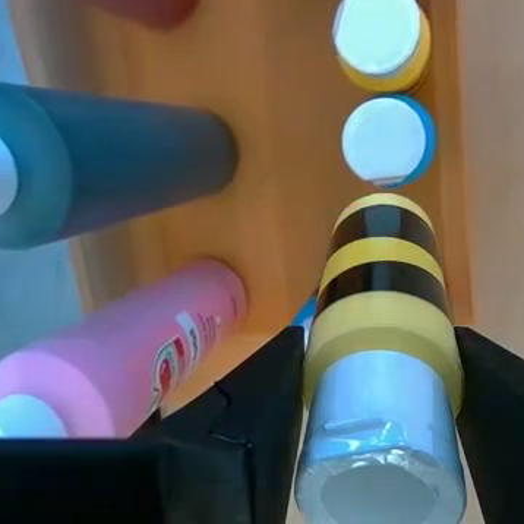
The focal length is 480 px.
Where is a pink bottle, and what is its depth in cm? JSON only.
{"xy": [100, 371], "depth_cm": 16.2}
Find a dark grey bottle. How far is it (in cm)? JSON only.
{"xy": [119, 158], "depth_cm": 16.3}
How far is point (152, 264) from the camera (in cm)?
29.0
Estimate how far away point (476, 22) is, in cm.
22.4
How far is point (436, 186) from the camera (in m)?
0.25
